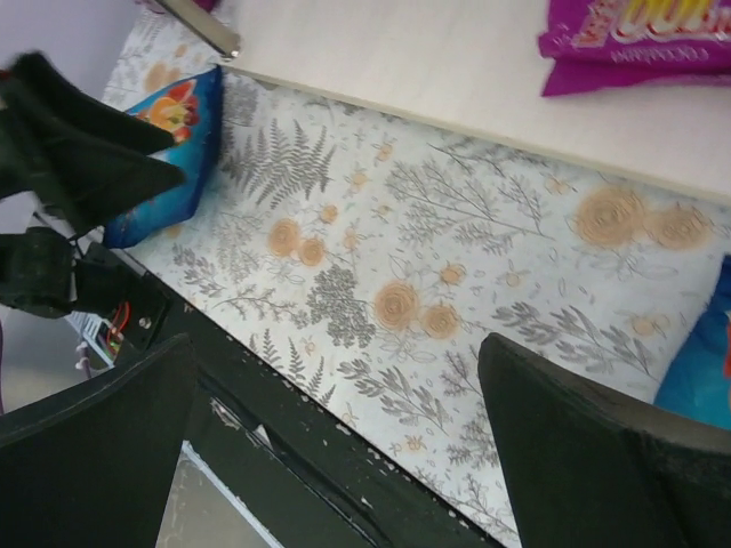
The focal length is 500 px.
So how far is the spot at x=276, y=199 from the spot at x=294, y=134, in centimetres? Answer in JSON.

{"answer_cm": 7.1}

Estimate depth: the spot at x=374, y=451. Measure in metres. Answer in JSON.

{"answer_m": 0.401}

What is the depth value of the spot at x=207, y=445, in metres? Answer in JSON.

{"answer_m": 0.486}

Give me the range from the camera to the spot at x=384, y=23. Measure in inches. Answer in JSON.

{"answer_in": 15.8}

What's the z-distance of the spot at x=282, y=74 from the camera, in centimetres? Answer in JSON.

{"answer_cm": 44.7}

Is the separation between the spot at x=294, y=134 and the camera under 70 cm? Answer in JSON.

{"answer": true}

